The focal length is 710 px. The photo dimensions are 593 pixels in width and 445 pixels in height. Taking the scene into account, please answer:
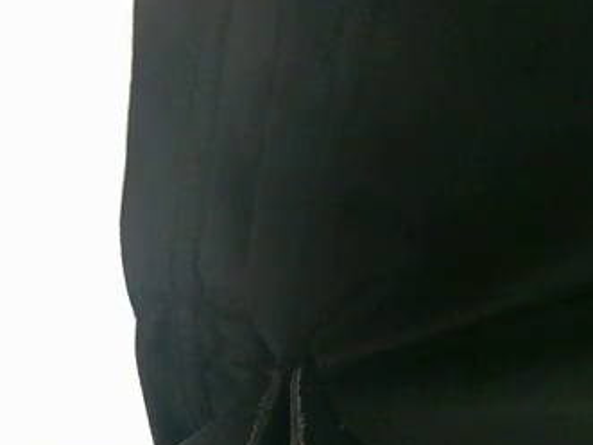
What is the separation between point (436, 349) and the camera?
16.8cm

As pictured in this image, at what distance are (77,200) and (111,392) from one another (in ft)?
0.172

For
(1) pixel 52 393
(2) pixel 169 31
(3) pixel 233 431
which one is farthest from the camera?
(1) pixel 52 393

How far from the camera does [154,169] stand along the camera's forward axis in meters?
0.155

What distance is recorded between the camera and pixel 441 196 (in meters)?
0.156

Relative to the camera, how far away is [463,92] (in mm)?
146

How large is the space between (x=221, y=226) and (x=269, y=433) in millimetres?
66

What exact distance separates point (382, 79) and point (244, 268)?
0.052m

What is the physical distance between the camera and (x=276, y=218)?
0.157m

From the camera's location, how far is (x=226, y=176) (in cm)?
15.5

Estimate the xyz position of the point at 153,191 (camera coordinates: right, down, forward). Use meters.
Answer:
(-0.031, -0.007, 0.157)

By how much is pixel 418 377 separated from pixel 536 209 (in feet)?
0.160

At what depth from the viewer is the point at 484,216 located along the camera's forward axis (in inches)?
6.18

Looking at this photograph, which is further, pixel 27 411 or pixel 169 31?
pixel 27 411

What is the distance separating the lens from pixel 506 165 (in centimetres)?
15.2

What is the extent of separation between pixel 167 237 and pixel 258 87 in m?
0.040

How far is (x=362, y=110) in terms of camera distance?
0.487 feet

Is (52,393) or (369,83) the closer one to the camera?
(369,83)

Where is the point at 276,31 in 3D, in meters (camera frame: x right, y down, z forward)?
(-0.004, -0.038, 0.144)

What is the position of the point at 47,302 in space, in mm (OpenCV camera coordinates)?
(-60, 19, 169)

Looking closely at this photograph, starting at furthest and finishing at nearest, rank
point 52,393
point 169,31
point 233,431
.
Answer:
point 52,393 > point 169,31 > point 233,431

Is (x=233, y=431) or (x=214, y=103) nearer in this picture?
(x=233, y=431)

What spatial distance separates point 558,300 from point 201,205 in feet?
0.281
